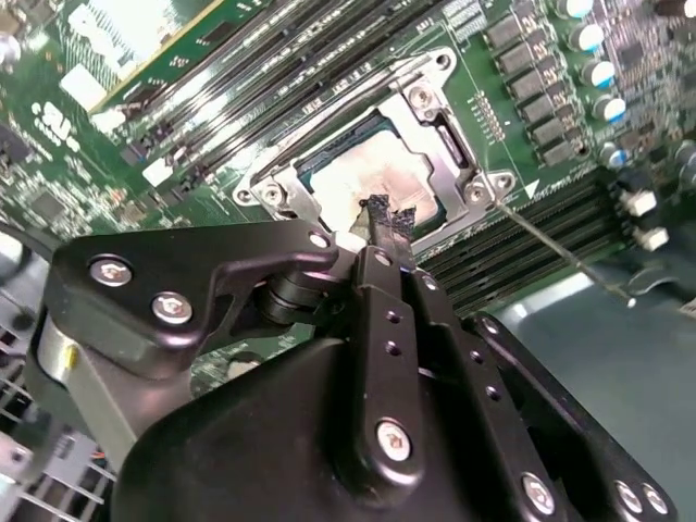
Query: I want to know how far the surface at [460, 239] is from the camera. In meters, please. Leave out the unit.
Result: 0.195
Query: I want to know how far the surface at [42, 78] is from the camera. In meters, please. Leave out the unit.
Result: 0.157
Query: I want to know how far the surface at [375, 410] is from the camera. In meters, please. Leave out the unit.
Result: 0.065
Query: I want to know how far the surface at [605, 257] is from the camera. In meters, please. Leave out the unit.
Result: 0.199
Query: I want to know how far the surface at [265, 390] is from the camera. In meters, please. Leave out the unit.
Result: 0.069
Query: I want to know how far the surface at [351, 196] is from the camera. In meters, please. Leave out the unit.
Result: 0.175
